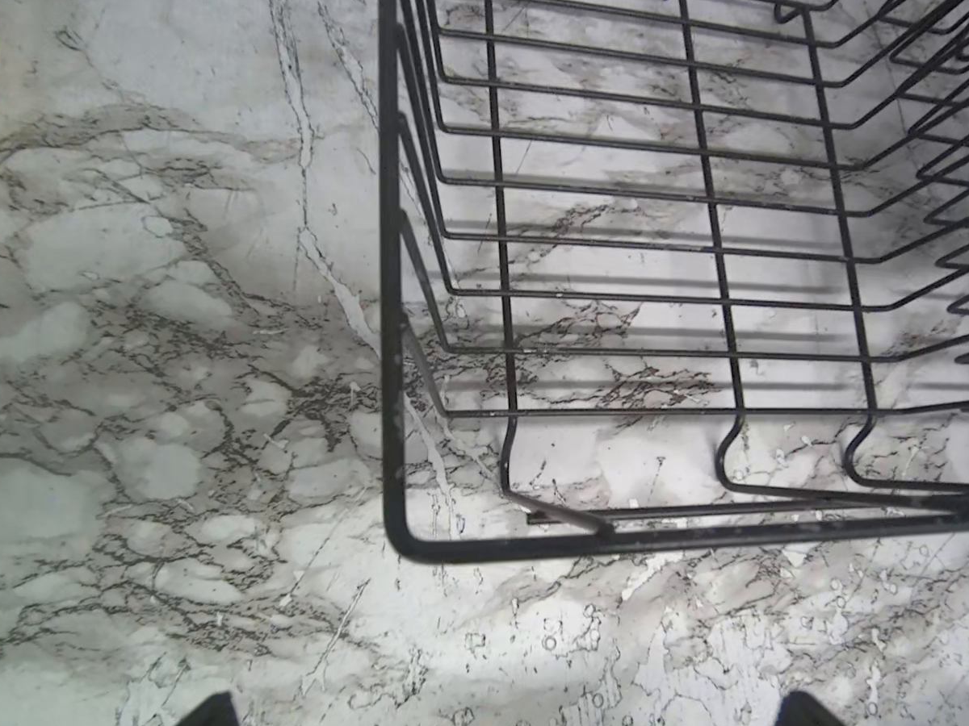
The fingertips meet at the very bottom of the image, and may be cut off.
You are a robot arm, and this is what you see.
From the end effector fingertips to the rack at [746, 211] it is 29cm.
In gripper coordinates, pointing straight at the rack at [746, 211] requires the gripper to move up.
